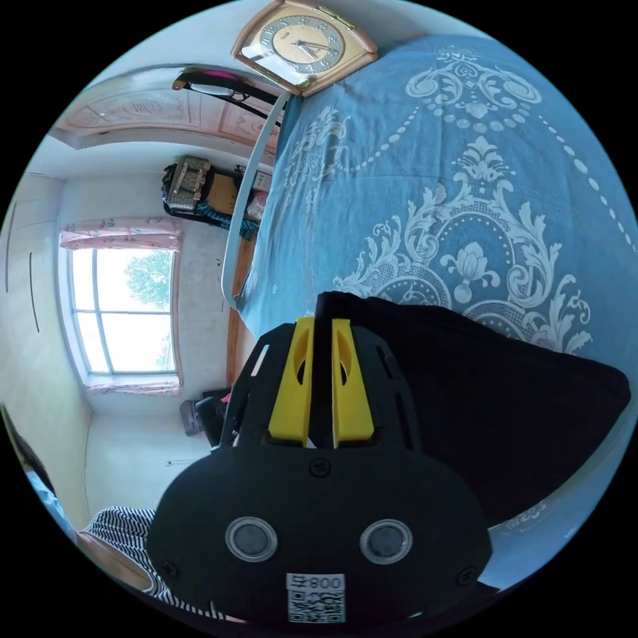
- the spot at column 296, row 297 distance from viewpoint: 1.3 ft
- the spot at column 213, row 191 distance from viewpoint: 4.8 ft
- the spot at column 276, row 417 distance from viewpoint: 0.2 ft
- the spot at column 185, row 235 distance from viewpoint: 6.7 ft
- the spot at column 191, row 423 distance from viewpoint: 9.5 ft
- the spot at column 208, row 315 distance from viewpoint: 9.2 ft
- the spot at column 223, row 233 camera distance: 7.7 ft
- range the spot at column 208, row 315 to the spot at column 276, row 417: 10.9 ft
